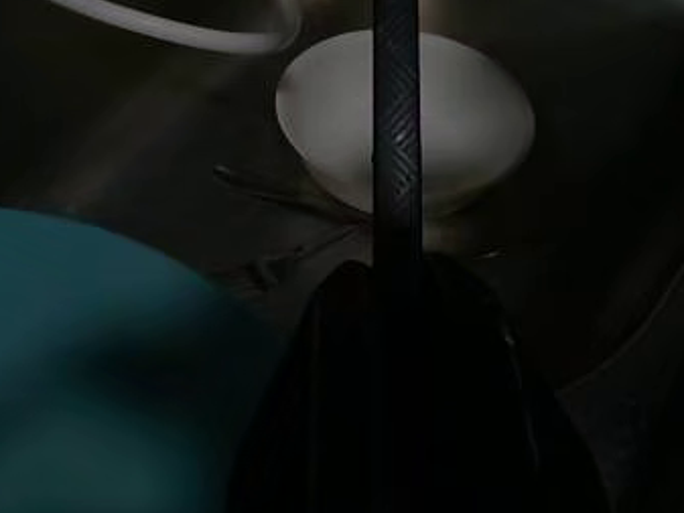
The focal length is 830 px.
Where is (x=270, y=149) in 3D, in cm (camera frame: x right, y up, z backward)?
(-4.6, 6.9, -52.3)

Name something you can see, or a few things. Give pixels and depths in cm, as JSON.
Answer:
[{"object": "white bowl", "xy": [471, 122], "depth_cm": 50.3}, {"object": "rod", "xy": [390, 11], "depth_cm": 9.8}]

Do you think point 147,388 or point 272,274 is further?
point 272,274

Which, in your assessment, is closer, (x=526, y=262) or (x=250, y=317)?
(x=250, y=317)

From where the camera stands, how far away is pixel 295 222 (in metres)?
0.494

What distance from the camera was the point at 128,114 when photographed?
1.663 feet

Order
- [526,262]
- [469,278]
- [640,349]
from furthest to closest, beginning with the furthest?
1. [526,262]
2. [640,349]
3. [469,278]

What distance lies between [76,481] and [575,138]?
41.8 cm

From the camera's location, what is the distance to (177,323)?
0.559 ft

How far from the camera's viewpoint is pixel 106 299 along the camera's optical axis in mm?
173

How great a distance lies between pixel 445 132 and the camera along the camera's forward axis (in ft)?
1.662

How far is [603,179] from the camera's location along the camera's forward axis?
1.613 ft

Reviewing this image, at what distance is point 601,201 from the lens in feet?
1.585

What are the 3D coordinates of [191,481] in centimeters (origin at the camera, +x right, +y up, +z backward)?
(-2.9, -4.3, -16.2)

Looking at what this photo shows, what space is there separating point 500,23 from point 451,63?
7.4cm

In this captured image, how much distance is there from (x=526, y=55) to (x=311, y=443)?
20.32 inches

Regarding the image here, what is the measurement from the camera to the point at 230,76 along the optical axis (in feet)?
1.803

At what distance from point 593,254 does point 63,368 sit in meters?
0.353
